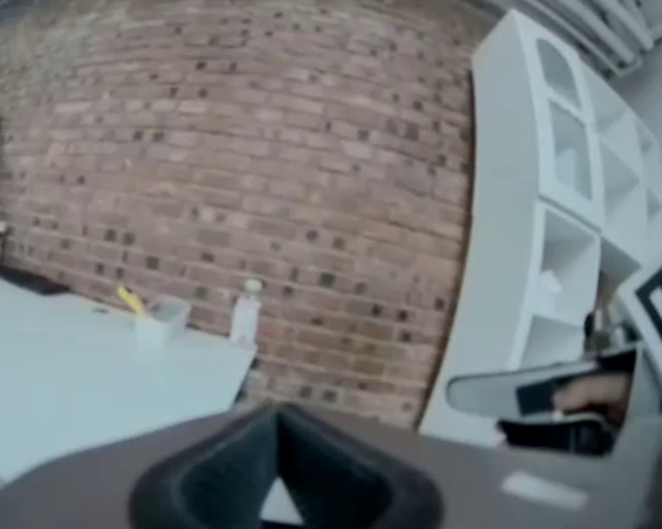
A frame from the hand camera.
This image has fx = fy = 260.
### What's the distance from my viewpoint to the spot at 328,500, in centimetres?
7.0 cm or so.

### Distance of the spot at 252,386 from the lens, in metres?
0.713 m or so.

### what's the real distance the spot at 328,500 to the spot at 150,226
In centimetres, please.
It's about 83.1 cm.

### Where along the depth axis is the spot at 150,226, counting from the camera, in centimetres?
66.5 cm.

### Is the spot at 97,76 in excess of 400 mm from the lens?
yes

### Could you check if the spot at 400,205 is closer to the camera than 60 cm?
no

